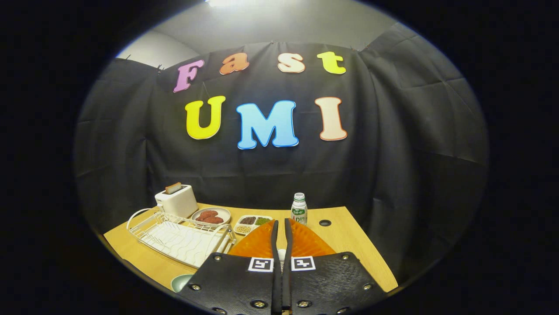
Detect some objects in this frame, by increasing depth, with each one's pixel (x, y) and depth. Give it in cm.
- white bottle: [299, 210]; 45.7 cm
- divided food tray: [240, 229]; 50.7 cm
- white toaster: [182, 203]; 54.2 cm
- white plate: [224, 214]; 62.5 cm
- colorful foam letter: [329, 60]; 70.0 cm
- colorful foam letter: [238, 61]; 70.8 cm
- colorful foam letter: [288, 62]; 71.4 cm
- colorful foam letter: [332, 130]; 75.7 cm
- colorful foam letter: [194, 130]; 76.2 cm
- colorful foam letter: [280, 118]; 76.4 cm

